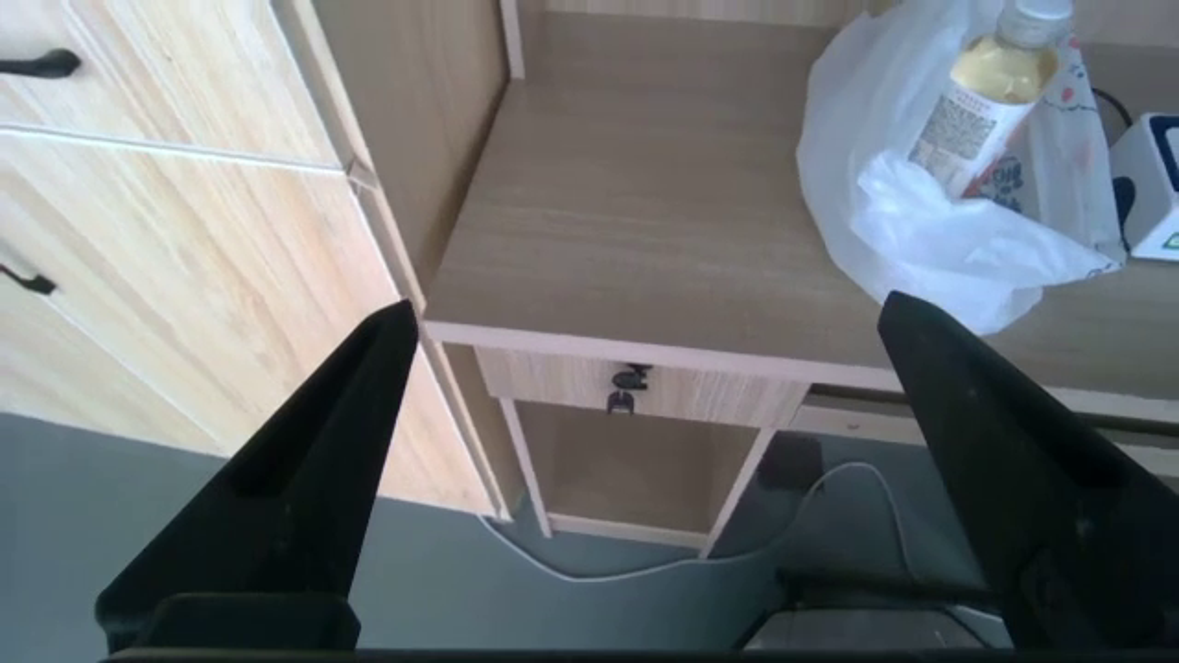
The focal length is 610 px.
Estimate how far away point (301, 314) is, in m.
0.586
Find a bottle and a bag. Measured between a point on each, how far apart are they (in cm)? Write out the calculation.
Bottle: at (1004, 67), depth ≈ 42.2 cm
Bag: at (971, 255), depth ≈ 40.1 cm
Offset in the image plane ≈ 14.0 cm
Depth offset = 42.2 − 40.1 = 2.1 cm
Straight-line distance = √(offset in the image plane² + depth offset²) = √(14.0² + 2.1²) = 14.2 cm
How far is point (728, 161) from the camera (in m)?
0.580
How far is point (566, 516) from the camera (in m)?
0.989
